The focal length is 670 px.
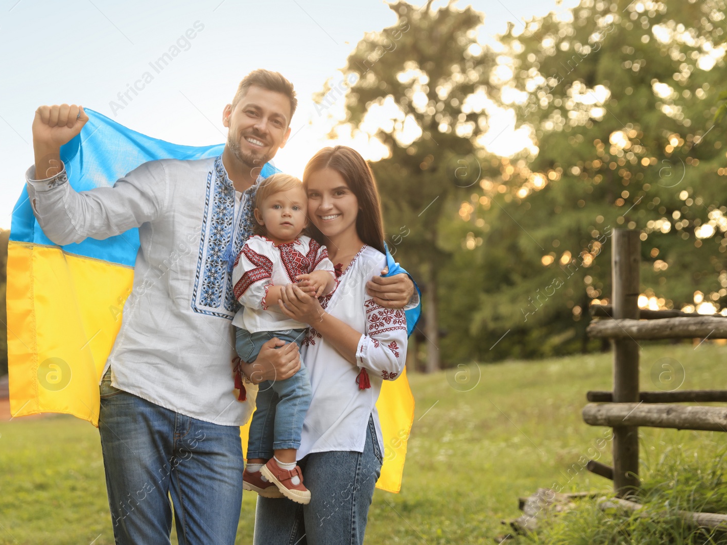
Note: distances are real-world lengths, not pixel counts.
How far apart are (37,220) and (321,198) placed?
3.32 ft

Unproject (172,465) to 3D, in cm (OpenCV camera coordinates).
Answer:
(-70, 71, 247)

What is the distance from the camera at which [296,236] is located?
2.52 metres

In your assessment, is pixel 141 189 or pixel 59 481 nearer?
pixel 141 189

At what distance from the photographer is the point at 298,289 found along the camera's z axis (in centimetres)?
233

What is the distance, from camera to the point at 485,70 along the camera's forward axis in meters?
23.7

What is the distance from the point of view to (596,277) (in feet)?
67.9

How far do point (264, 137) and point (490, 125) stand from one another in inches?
873

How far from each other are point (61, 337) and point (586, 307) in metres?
21.7

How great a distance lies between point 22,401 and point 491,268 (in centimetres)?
2628

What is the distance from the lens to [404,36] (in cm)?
2319

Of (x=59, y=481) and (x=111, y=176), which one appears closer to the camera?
(x=111, y=176)

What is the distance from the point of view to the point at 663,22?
65.6ft

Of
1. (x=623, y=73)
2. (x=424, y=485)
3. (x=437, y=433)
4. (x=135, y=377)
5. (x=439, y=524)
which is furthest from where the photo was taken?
(x=623, y=73)

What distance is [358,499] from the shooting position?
93.7 inches

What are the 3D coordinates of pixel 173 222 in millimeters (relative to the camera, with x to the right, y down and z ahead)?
(-711, -186, 2519)

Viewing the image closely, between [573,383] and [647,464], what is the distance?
28.4 feet

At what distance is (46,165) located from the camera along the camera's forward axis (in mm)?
2219

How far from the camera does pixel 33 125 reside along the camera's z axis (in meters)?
2.21

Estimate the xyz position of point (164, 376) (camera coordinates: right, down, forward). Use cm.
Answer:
(-71, 37, 240)

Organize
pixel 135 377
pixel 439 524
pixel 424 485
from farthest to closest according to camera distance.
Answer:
pixel 424 485, pixel 439 524, pixel 135 377

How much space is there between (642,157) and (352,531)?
788 inches

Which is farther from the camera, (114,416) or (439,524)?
(439,524)
